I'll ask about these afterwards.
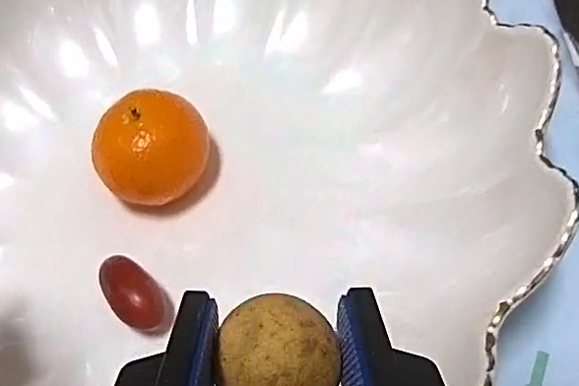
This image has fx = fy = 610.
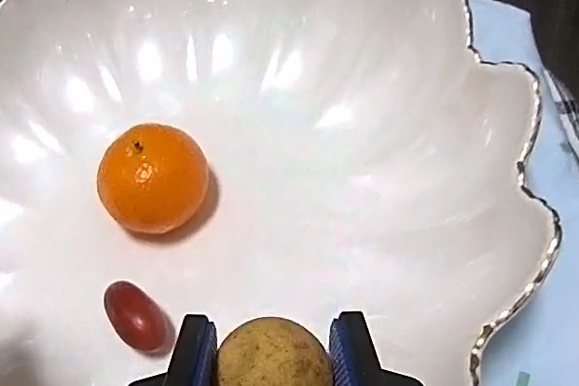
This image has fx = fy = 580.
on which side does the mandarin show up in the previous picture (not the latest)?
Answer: left
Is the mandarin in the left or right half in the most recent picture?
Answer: left
